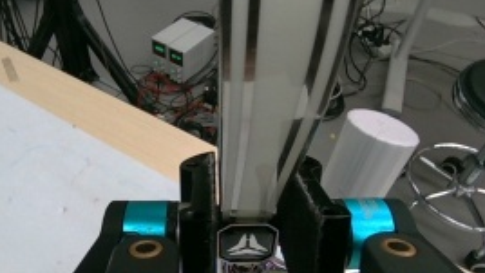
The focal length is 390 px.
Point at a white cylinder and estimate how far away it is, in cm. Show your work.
Position in the image: (377, 141)
Edge pixels: (335, 146), (399, 173)
Size in pixels = √((399 - 335)² + (173 - 146)²) = 69 px
Actual size ≈ 1.9 cm
Depth = focal length · actual size / size in pixels = 390 · 1.9 / 69 = 10.7 cm
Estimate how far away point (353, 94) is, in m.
1.530
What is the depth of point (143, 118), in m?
0.510
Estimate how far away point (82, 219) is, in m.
0.385
